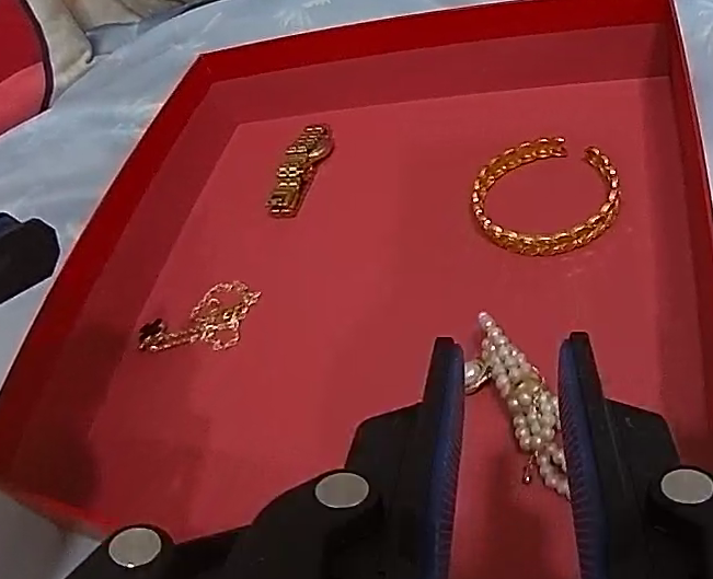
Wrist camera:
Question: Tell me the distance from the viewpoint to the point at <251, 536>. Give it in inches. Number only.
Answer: 3.0

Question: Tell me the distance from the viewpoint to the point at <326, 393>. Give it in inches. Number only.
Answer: 9.6

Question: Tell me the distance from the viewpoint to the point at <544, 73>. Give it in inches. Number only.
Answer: 11.6

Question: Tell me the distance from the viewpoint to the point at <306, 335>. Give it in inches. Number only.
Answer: 10.4

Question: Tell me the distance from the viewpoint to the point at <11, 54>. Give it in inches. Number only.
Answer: 17.9

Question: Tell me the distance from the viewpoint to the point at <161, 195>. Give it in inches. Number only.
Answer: 12.5

